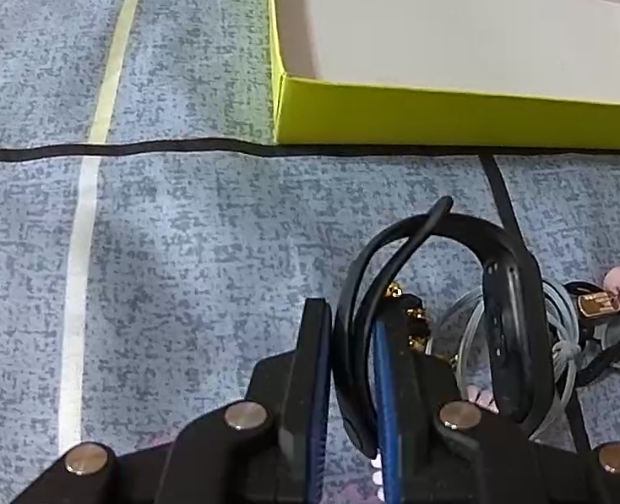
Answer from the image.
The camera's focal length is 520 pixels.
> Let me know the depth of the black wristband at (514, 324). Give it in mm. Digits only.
122
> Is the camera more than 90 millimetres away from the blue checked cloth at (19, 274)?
Yes
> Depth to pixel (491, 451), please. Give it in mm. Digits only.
72
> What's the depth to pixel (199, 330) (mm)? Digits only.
158
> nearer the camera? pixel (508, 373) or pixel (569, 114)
pixel (508, 373)
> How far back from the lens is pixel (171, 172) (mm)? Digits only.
180
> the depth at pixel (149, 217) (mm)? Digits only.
172
